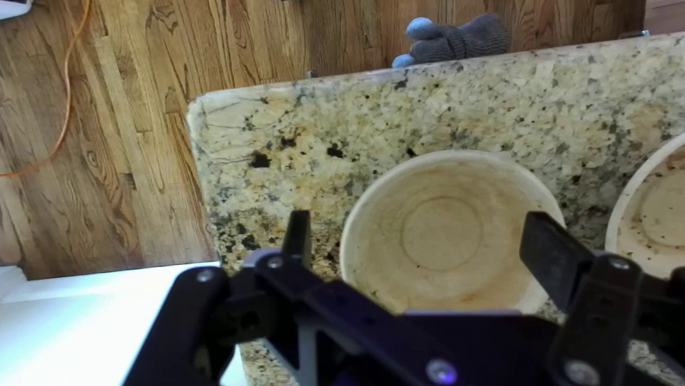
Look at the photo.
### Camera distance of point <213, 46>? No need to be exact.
~126 cm.

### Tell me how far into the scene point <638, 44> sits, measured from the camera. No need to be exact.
~36 cm.

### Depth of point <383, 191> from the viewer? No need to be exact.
~36 cm.

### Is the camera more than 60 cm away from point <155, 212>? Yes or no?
Yes.

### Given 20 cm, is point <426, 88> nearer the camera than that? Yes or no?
No.

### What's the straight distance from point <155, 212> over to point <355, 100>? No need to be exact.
~129 cm.

